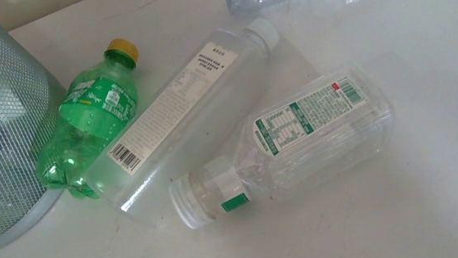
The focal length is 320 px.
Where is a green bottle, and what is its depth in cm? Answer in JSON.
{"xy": [87, 130], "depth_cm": 27.2}
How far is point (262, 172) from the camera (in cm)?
21.7
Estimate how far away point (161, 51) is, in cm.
36.3
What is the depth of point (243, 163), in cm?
22.2
